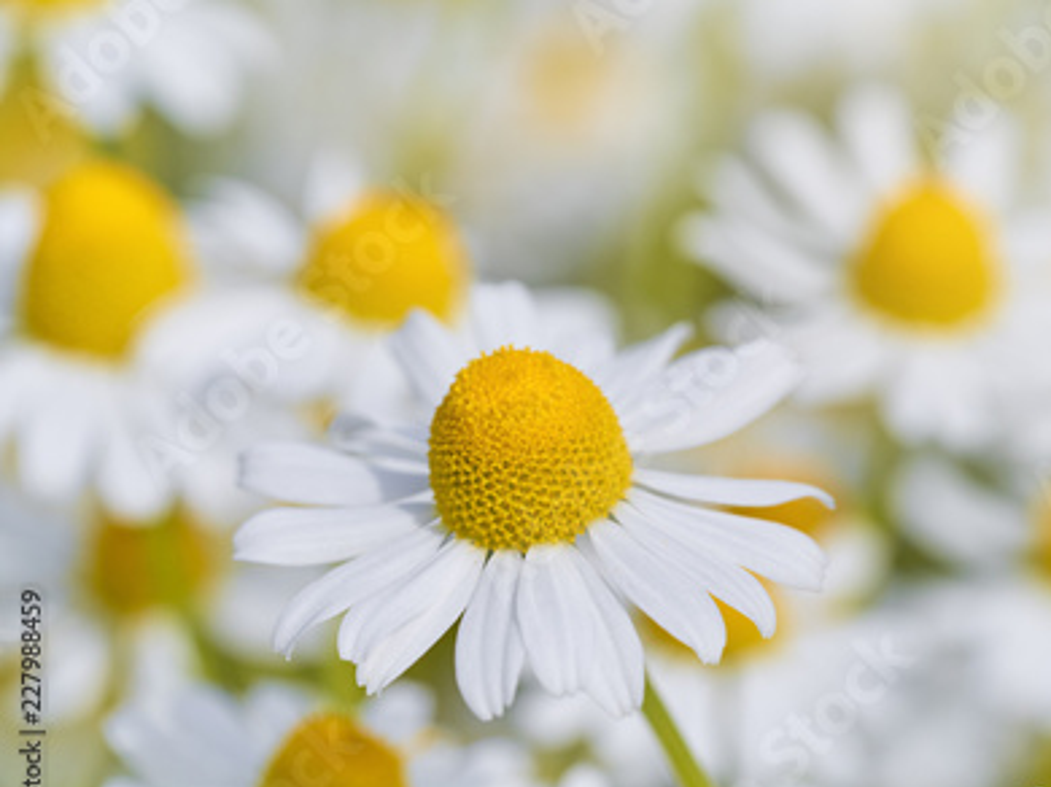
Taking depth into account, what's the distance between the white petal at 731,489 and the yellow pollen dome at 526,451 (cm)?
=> Approximately 0.9 centimeters.
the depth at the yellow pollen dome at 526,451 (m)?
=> Roughly 0.106 meters.
